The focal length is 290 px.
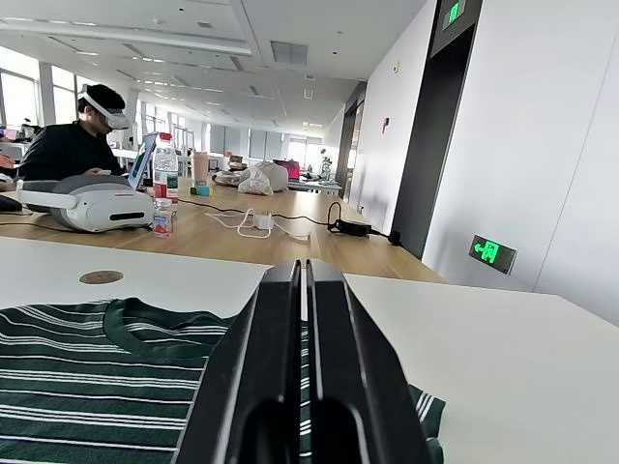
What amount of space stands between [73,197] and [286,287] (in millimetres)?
655

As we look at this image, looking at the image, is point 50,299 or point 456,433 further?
point 50,299

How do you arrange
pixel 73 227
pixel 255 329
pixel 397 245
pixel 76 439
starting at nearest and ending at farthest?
pixel 255 329
pixel 76 439
pixel 73 227
pixel 397 245

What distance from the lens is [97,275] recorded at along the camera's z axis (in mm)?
406

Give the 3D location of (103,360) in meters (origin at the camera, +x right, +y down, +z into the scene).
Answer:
(-0.169, 0.091, 0.244)

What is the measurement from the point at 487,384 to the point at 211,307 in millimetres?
300

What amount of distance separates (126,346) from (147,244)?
1.118 feet

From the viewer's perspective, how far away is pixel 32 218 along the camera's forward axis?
2.042ft

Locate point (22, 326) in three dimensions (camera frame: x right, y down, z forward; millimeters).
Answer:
(-265, 70, 269)

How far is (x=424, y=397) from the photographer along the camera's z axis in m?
0.246

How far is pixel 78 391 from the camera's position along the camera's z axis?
0.687 feet

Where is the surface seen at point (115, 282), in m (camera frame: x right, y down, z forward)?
(-0.255, 0.043, 0.389)

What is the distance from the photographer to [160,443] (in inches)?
7.21

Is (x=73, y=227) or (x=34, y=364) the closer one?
(x=34, y=364)

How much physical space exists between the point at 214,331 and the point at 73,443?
0.143m

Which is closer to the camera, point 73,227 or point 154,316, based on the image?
point 154,316

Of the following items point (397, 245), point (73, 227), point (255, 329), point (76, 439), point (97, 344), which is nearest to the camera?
point (255, 329)

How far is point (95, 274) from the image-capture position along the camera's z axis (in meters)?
0.408

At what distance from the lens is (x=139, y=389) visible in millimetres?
219

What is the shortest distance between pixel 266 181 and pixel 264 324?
60.29 inches

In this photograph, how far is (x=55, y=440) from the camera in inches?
6.83

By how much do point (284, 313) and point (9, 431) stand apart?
0.229 metres

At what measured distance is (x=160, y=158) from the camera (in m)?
0.773
